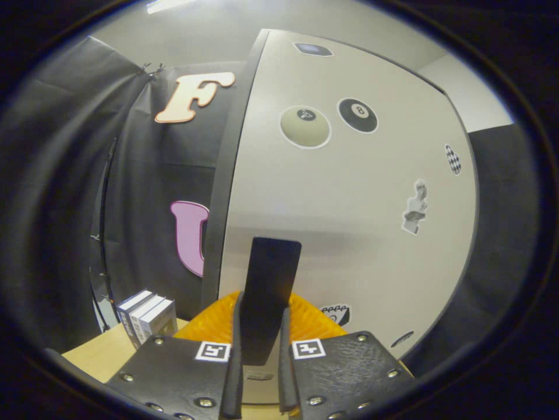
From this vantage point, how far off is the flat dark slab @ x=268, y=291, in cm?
10.6

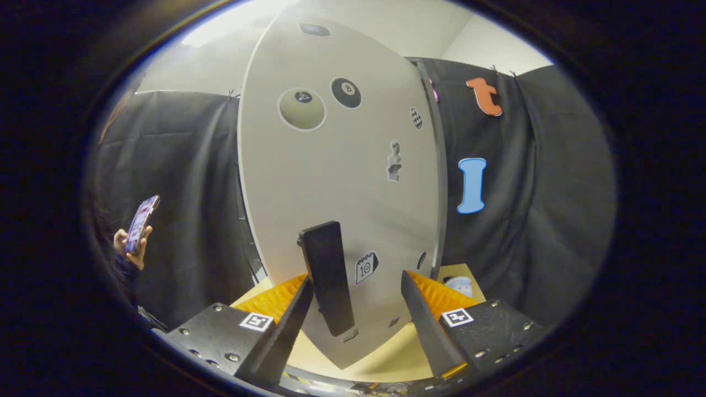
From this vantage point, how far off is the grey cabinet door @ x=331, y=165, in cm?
16.5

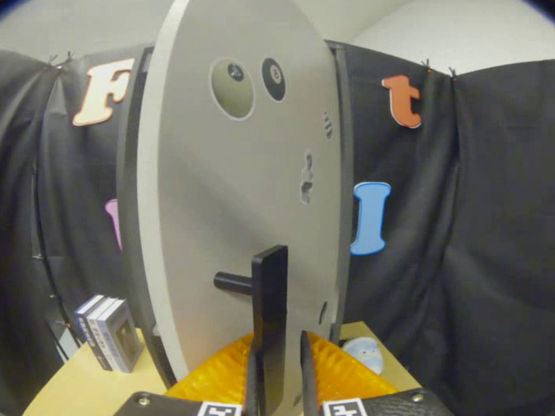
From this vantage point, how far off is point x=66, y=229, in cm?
75.0

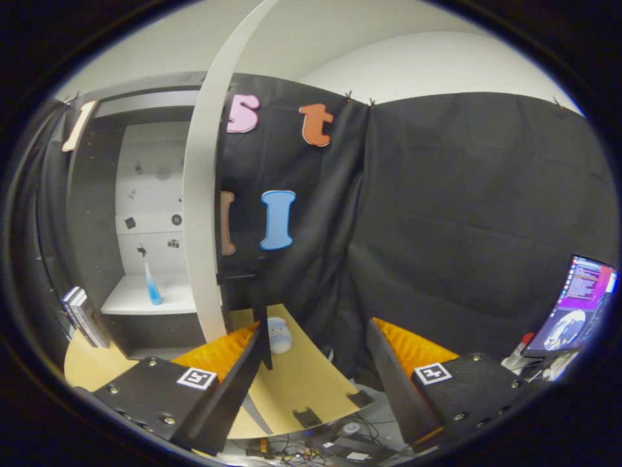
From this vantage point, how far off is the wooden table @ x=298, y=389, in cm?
48.7

